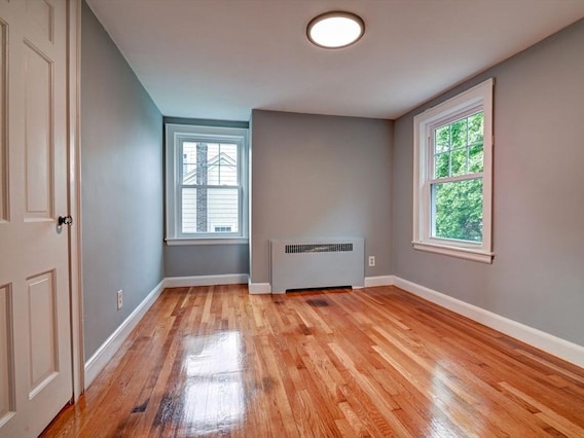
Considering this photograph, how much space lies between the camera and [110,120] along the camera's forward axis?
201 centimetres

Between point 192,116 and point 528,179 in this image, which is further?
point 192,116

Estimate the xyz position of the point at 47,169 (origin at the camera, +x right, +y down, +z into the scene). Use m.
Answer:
(-1.10, -0.23, 1.33)

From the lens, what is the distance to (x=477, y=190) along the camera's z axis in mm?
2546

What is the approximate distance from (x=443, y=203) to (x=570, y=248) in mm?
1305

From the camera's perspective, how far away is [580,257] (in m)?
1.72

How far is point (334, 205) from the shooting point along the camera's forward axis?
3642 millimetres

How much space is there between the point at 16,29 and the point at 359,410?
2185mm

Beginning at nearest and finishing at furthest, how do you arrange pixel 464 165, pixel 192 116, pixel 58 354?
pixel 58 354 < pixel 464 165 < pixel 192 116

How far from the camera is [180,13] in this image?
69.2 inches

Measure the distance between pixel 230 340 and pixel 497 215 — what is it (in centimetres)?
238

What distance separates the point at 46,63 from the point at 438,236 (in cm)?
339

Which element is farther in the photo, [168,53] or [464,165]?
[464,165]

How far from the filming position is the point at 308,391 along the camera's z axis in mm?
1538

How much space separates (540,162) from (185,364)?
2.80m

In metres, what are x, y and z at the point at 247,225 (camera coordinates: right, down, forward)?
(-0.61, 0.09, 3.95)

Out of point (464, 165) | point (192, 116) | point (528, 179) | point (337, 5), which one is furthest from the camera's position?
point (192, 116)

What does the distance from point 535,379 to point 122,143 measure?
3.20 meters

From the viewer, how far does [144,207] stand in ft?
9.38

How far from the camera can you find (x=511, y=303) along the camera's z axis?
215cm

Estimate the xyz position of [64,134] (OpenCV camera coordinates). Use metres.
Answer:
(-1.12, -0.42, 1.44)

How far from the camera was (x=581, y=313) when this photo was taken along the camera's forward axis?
5.62 ft
